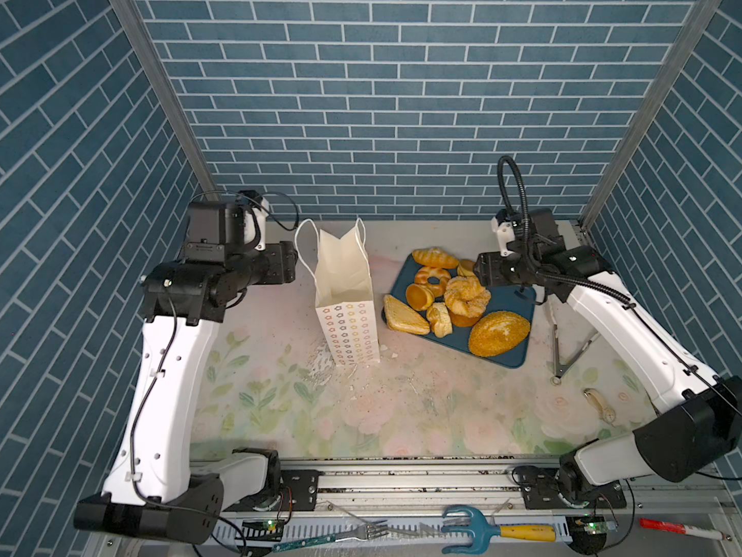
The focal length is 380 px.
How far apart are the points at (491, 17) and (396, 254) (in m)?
0.66
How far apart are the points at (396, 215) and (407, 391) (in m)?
0.61
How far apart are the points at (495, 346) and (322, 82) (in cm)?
77.4
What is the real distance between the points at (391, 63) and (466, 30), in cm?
18.0
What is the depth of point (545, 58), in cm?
88.4
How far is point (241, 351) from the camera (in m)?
0.96
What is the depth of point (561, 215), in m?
1.26
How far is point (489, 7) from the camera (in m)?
0.80
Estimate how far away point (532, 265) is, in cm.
57.9
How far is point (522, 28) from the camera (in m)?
0.83
